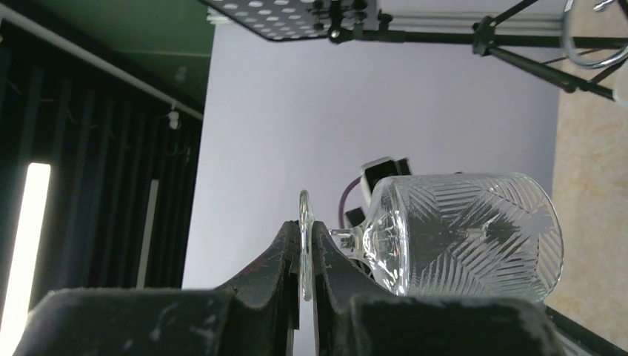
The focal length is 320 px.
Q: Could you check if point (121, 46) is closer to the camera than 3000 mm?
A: Yes.
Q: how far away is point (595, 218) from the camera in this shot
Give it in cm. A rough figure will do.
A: 59 cm.
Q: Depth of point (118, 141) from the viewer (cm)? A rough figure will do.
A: 210 cm.
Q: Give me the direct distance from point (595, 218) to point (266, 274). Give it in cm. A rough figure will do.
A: 75 cm.
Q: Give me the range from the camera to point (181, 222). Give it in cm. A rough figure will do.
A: 272 cm.
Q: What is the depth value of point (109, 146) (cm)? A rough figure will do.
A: 207 cm.
